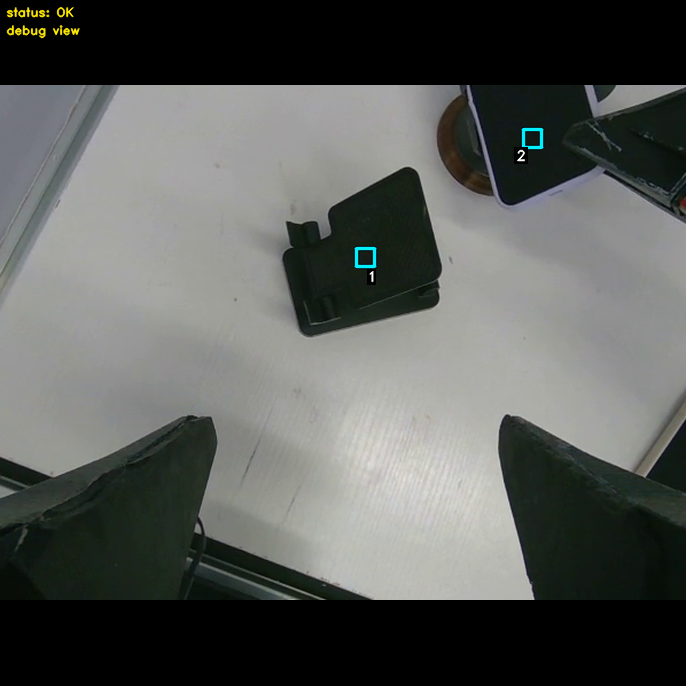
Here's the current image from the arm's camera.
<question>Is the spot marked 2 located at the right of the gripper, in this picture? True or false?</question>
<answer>True.</answer>
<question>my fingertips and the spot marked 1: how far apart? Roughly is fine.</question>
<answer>180 millimeters.</answer>
